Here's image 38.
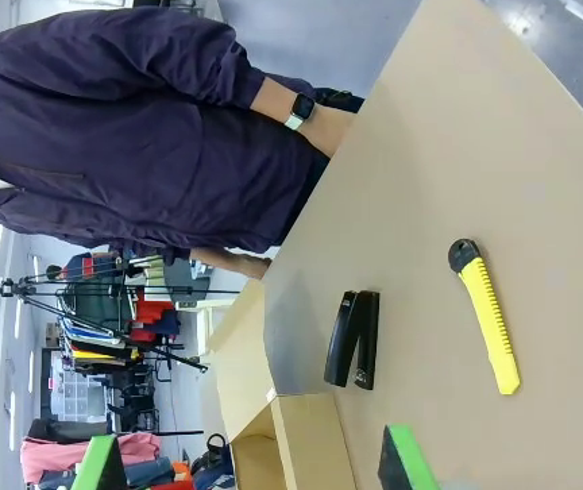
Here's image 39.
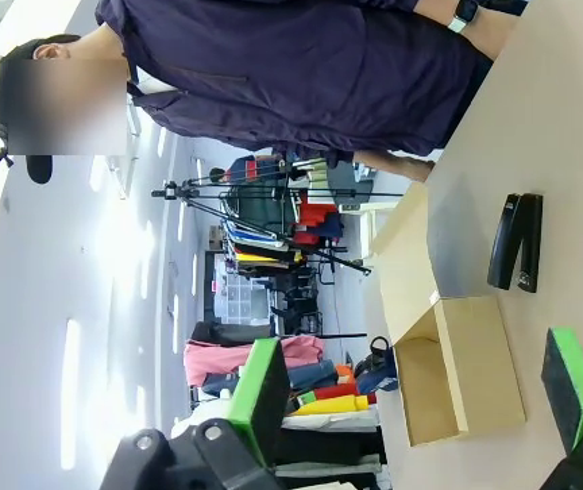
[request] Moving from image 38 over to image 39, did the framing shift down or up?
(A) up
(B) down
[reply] B
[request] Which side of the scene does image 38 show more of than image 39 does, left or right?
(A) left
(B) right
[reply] B
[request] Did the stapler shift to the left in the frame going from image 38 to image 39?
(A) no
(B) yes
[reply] A
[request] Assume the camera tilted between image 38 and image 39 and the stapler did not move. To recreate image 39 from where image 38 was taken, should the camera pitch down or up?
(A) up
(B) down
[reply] B
